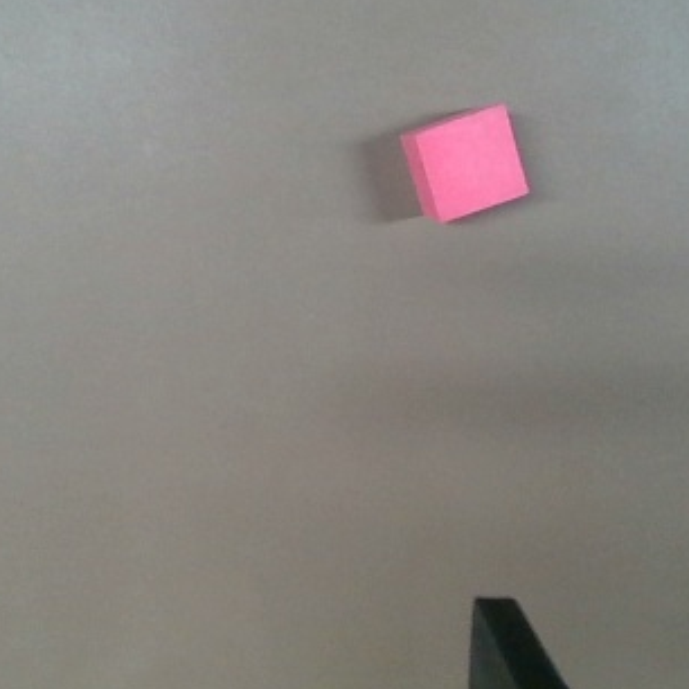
lens-to-pink cube distance = 55.1 cm
estimated width of the pink cube = 6.6 cm
